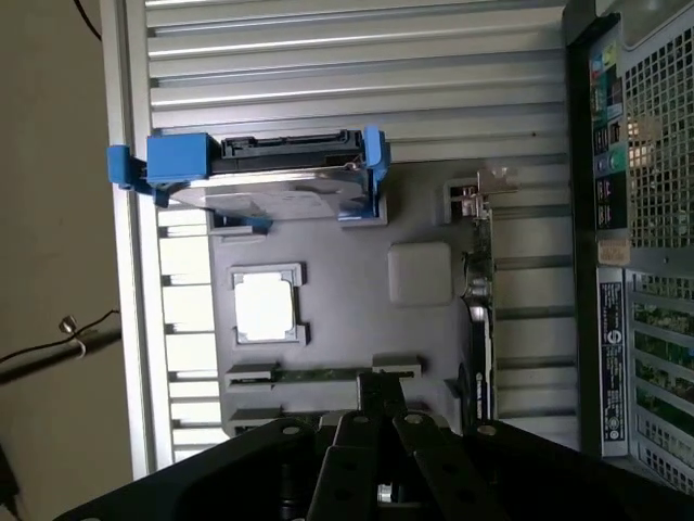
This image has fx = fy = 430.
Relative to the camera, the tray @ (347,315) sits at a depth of 13.0 in.
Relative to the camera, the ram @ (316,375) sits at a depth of 12.8 in.
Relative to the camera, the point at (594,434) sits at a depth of 12.5 in.
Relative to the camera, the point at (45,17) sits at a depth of 47.2 in.
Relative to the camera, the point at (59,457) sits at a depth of 49.2 in.
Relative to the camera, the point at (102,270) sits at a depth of 47.2 in.
